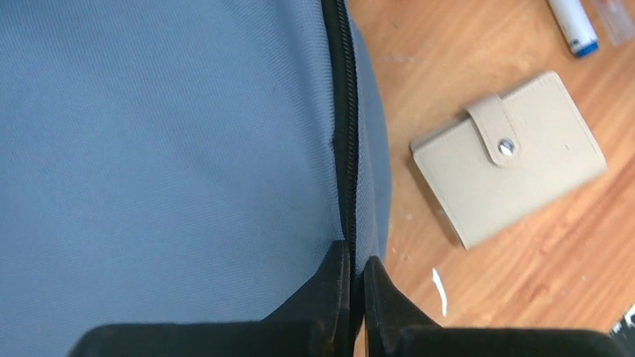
Give your best guess for how wide the white wallet is. Give it in centimeters. Answer: Roughly 10.3 centimeters.
What is the distance between the camera and the white wallet? Give it in centimeters. Answer: Roughly 23.3 centimeters.
